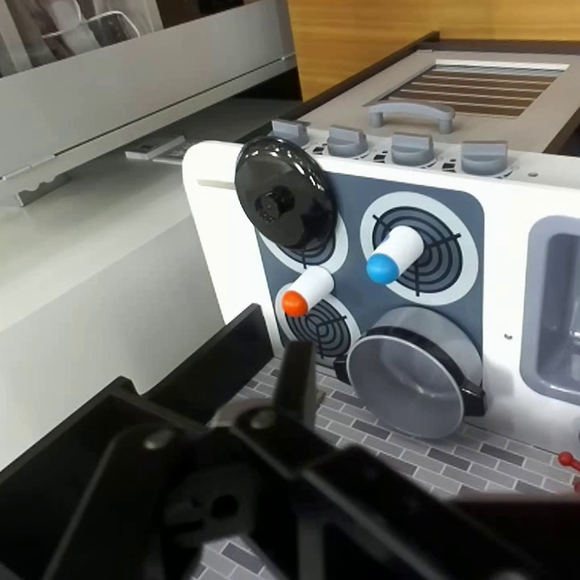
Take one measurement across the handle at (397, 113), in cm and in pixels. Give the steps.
True size: about 9.4 cm
Opposite edges: (368, 111), (453, 119)
Size in the image = sqrt((453 - 368)^2 + (119 - 111)^2) = 85 px
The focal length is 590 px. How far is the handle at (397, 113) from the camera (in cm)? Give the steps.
Depth = focal length * true size / size in the image = 590 * 9.4 / 85 = 65.2 cm
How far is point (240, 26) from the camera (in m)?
1.150
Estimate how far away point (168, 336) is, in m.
1.015
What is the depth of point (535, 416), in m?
0.577
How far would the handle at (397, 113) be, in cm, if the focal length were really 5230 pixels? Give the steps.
Depth = focal length * true size / size in the image = 5230 * 9.4 / 85 = 578.4 cm
